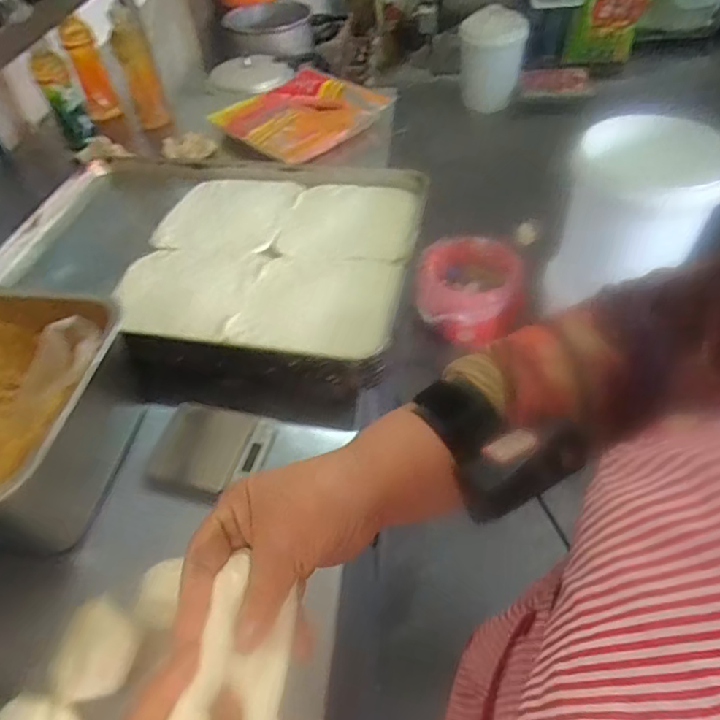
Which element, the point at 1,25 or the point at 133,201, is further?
the point at 133,201

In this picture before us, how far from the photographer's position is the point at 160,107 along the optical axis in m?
1.230

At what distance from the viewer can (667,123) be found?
1.416 meters

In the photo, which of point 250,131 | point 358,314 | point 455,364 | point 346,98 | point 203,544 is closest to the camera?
point 203,544

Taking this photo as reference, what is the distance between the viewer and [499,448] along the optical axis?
301 millimetres

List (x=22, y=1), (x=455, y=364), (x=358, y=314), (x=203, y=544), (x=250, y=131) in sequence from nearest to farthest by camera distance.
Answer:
(x=203, y=544) < (x=455, y=364) < (x=358, y=314) < (x=22, y=1) < (x=250, y=131)

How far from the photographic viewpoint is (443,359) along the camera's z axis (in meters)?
1.739

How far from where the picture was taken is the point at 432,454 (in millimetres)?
314

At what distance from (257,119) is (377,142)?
0.814 ft

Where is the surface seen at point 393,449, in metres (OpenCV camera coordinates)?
(0.019, 0.050, 0.316)

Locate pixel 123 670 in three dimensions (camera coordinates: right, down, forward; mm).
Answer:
(-205, 269, 489)

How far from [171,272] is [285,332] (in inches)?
8.32

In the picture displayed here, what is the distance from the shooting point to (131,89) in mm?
1192

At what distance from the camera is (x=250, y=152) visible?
105.0 cm

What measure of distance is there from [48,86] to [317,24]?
5.222 ft

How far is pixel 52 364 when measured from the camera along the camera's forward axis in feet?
1.560

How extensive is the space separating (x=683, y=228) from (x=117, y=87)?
4.675ft

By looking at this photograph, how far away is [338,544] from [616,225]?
1.473m

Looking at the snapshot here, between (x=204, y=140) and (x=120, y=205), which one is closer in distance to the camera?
(x=120, y=205)

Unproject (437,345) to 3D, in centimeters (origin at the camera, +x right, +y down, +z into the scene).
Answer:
(23.5, -4.4, 172.6)

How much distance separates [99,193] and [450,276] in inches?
43.09

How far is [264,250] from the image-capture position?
828mm

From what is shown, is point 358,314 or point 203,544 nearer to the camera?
point 203,544
